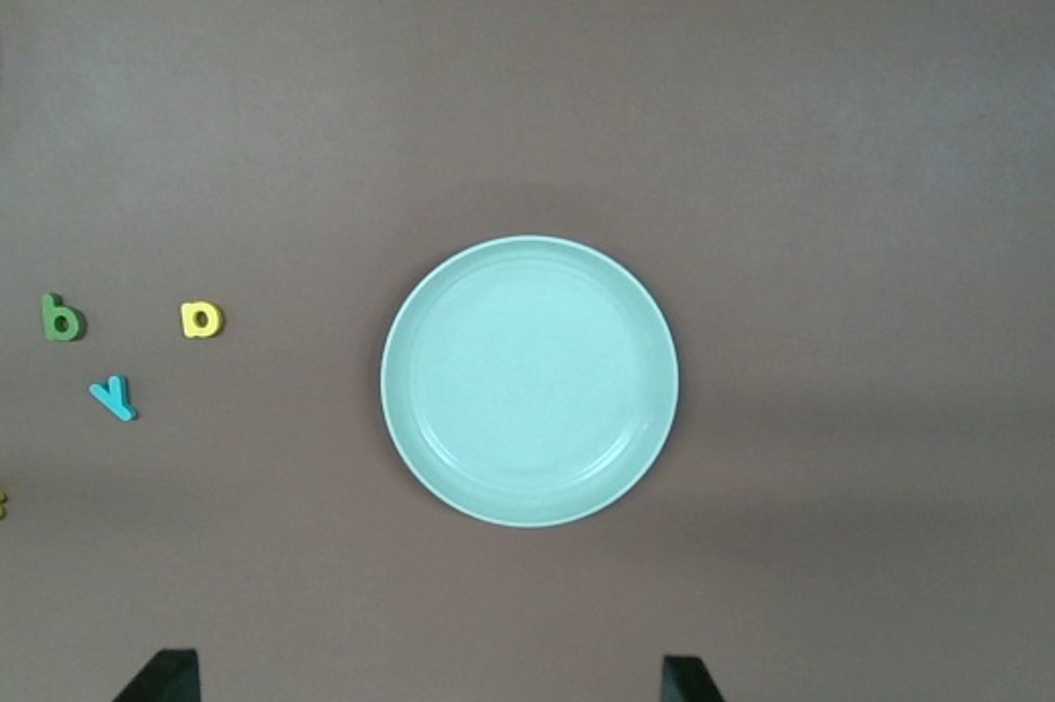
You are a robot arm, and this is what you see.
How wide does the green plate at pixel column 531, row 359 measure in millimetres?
198 mm

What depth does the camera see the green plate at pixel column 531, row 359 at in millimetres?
540 mm

